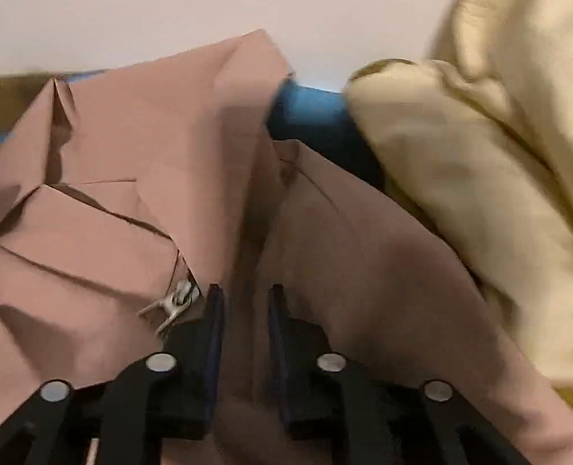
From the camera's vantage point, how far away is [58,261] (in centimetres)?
15.8

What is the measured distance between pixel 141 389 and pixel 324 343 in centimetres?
4.7

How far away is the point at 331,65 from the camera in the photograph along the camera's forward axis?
0.151m

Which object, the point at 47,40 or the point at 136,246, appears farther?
the point at 47,40

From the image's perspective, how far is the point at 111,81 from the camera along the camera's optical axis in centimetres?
19.1

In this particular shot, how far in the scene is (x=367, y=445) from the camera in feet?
0.184

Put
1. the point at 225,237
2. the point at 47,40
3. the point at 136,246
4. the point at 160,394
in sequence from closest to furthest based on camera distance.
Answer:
the point at 160,394
the point at 225,237
the point at 136,246
the point at 47,40

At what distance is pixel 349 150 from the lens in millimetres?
171

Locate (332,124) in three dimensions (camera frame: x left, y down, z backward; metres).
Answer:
(-0.024, -0.054, -0.171)

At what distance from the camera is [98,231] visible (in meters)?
0.164

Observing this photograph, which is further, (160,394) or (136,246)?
(136,246)

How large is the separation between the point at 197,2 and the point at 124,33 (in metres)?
0.061

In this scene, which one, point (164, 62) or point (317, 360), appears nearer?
point (317, 360)

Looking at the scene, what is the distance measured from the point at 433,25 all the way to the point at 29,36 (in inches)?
11.19

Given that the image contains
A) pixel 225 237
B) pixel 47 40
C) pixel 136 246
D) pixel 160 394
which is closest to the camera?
pixel 160 394

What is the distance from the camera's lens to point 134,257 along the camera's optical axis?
0.513ft

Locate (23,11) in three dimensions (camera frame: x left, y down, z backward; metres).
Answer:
(0.194, -0.168, -0.171)

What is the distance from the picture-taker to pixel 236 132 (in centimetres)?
13.5

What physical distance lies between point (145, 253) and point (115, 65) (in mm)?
137

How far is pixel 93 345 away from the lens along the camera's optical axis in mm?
132

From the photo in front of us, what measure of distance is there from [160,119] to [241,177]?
8.7 centimetres

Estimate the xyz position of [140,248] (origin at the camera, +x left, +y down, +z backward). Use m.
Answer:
(0.069, 0.008, -0.158)
